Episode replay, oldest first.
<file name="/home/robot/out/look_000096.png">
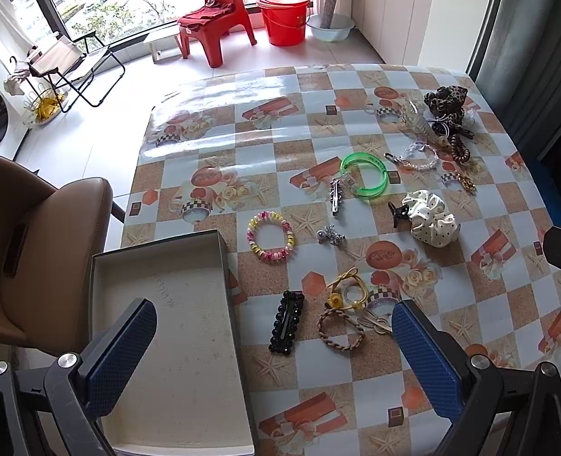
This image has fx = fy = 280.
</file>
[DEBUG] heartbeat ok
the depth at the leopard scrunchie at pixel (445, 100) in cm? Approx. 44.5 cm.
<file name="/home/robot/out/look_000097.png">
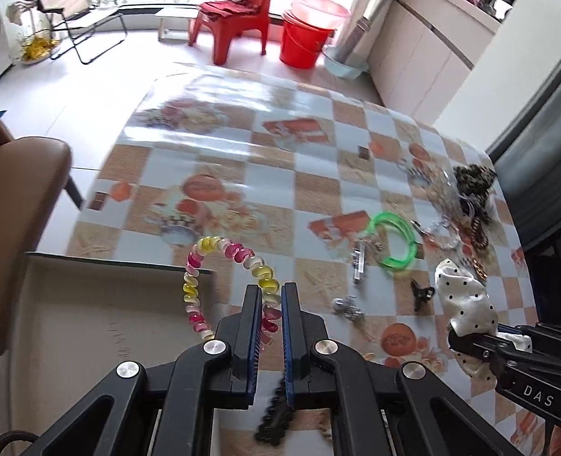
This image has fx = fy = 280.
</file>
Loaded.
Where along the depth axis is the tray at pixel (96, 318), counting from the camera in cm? Approx. 22.5 cm.
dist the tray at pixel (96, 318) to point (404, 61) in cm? Approx. 164.6 cm.
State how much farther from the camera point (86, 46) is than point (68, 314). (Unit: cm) Approx. 110.9 cm.
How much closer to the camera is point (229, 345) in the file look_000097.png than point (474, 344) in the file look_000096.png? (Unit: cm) 21.8 cm.
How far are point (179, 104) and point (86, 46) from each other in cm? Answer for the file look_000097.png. Approx. 187.7 cm.
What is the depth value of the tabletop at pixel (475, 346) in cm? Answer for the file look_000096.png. Approx. 29.6 cm.
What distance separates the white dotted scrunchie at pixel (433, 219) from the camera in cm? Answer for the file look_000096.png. Approx. 34.8 cm.
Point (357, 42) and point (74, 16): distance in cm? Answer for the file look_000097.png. Approx. 195.3 cm.
